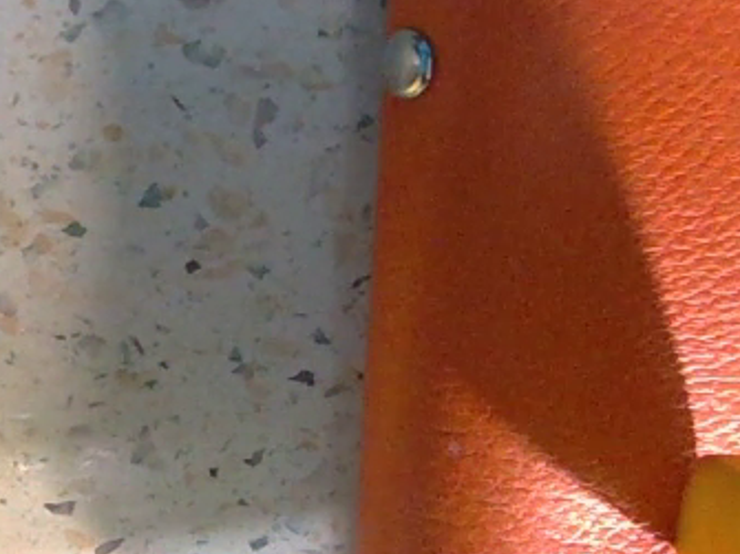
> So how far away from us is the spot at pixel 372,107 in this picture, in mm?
89 mm
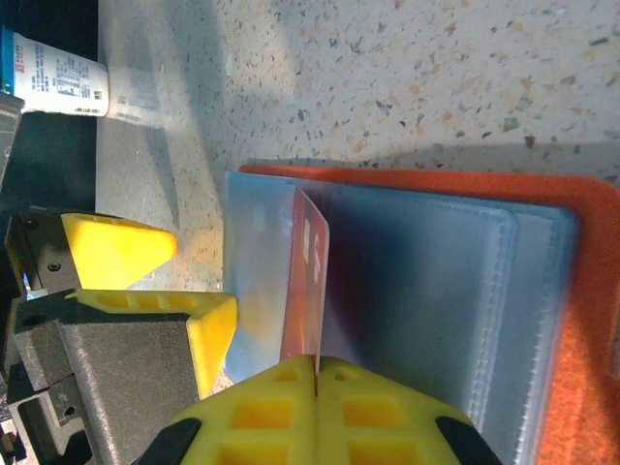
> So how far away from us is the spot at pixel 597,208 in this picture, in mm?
62 mm
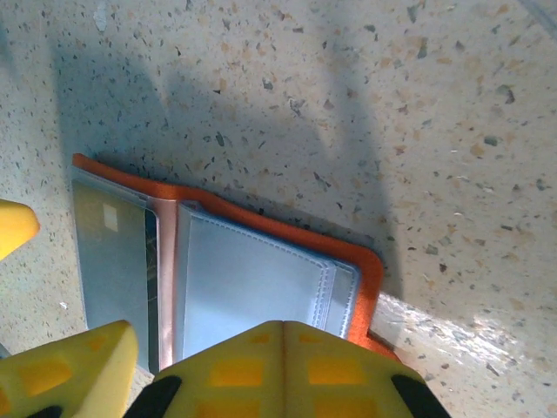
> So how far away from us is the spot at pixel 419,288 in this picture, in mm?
99 mm
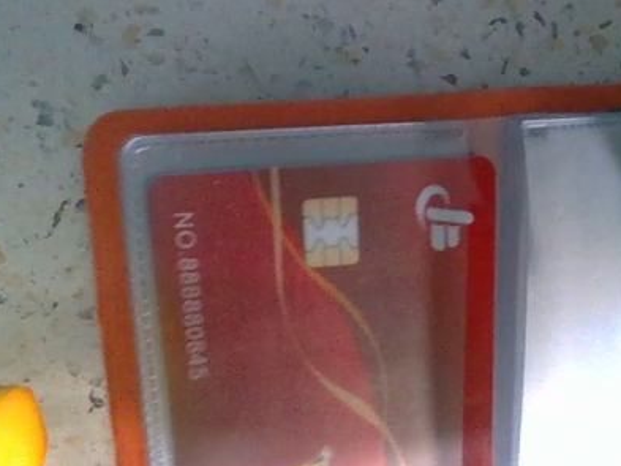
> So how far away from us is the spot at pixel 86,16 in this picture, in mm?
100 mm
